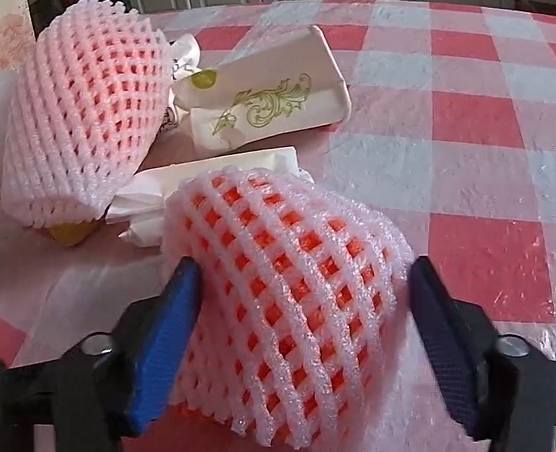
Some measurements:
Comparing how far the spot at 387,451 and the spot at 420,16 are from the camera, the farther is the spot at 420,16.
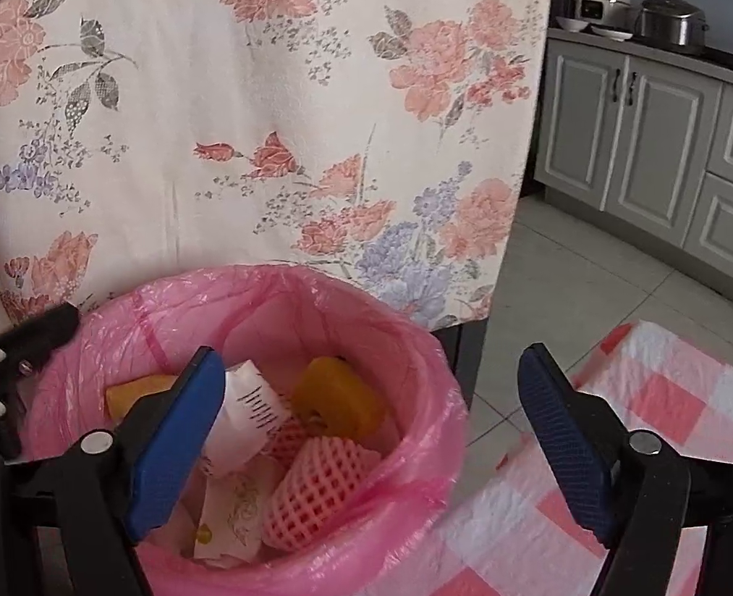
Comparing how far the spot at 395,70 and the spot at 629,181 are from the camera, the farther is the spot at 629,181.
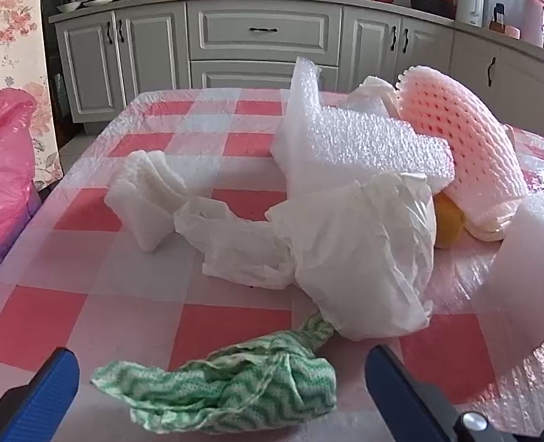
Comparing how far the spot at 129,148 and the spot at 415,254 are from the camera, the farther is the spot at 129,148.
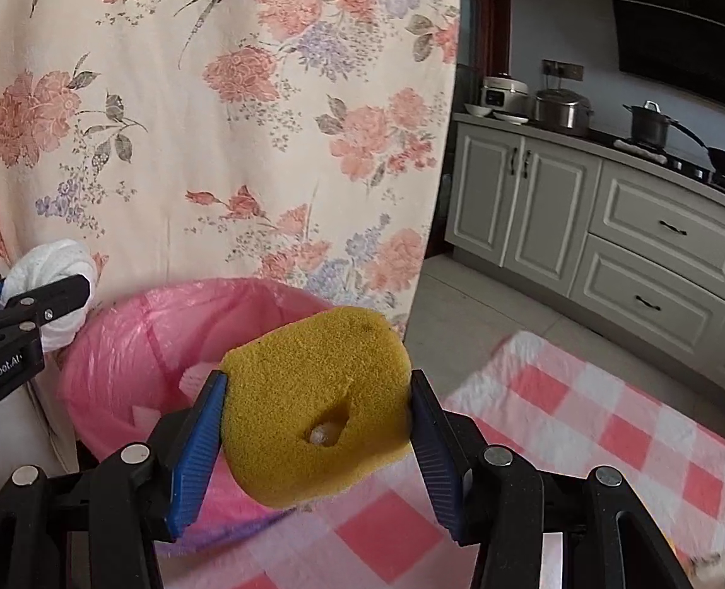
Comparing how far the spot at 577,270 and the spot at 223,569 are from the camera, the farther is the spot at 577,270.
